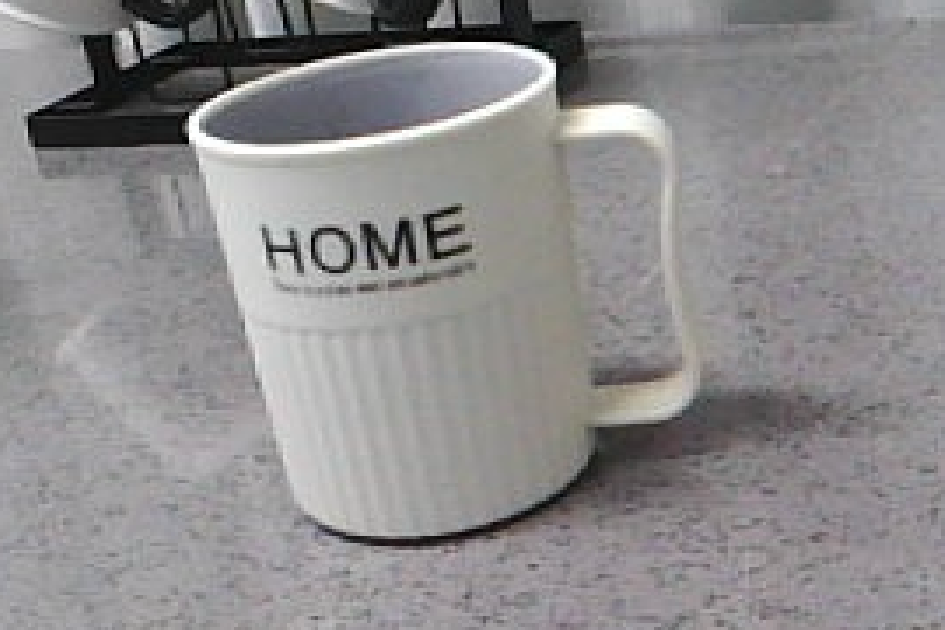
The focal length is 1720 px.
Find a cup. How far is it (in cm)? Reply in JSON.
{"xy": [390, 190], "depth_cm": 35.1}
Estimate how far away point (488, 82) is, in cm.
40.0
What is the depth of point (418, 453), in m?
0.38
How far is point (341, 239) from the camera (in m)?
0.36
